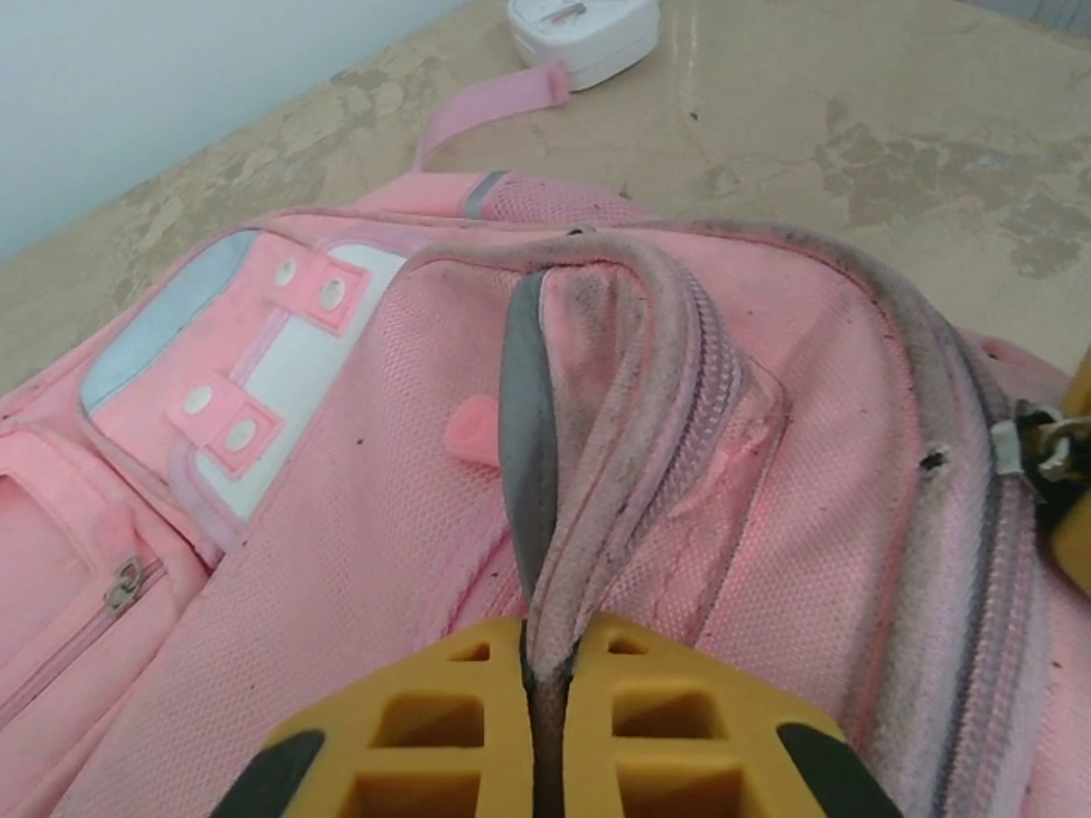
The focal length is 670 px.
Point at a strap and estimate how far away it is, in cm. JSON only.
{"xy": [496, 106], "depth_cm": 45.6}
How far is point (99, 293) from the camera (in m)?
0.400
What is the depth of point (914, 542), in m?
0.080
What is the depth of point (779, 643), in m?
0.084
